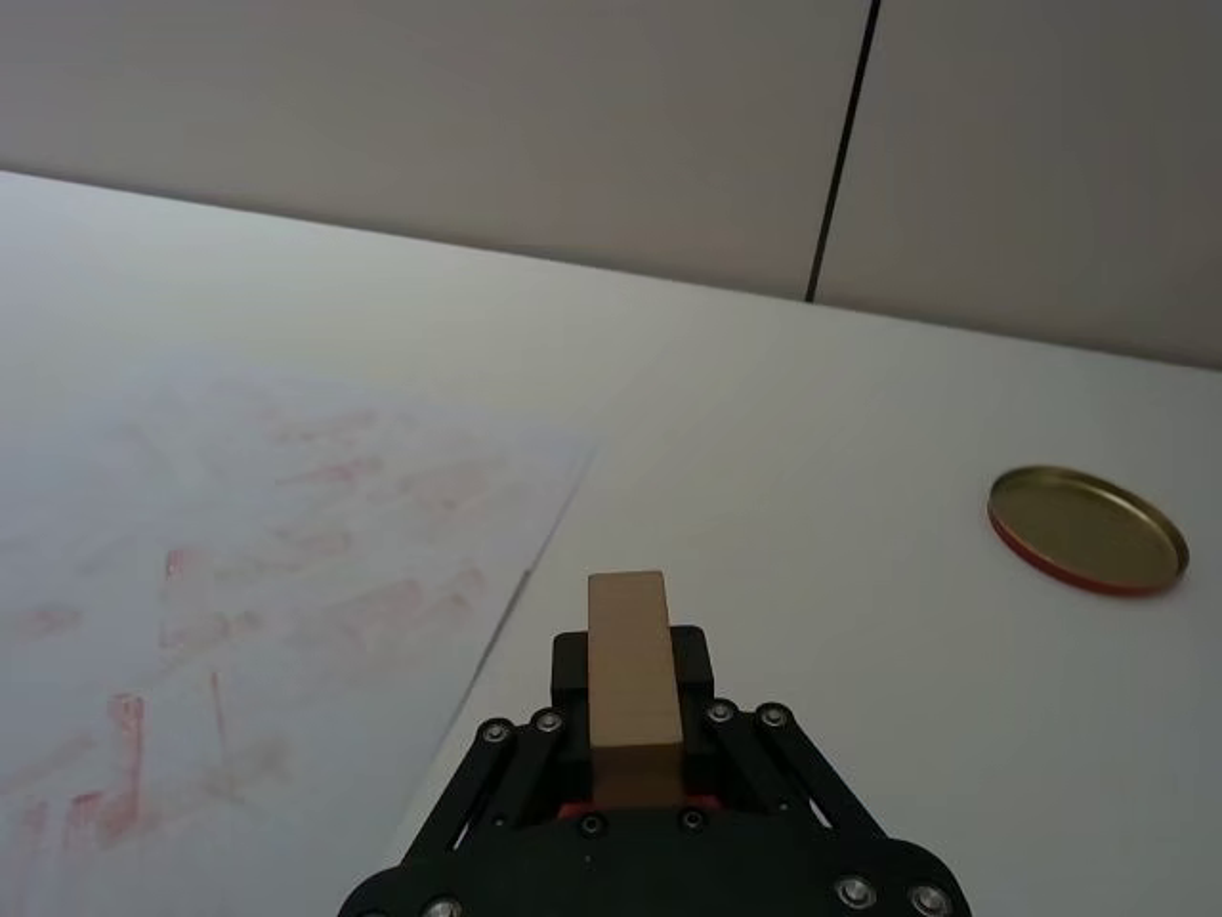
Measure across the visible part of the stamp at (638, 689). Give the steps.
Actual span ≈ 1.8 cm
Opposite edges: (589, 692), (677, 688)
Span in pixels = sqrt((677 - 589)^2 + (692 - 688)^2) = 88 px
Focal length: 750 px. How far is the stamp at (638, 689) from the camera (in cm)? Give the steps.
Distance = focal length * actual span / span in pixels = 750 * 1.8 / 88 = 15.3 cm
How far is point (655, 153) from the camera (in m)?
0.384
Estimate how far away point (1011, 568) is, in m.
0.251
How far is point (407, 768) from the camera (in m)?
0.190
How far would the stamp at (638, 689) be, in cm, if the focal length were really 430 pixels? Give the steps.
Distance = focal length * actual span / span in pixels = 430 * 1.8 / 88 = 8.8 cm
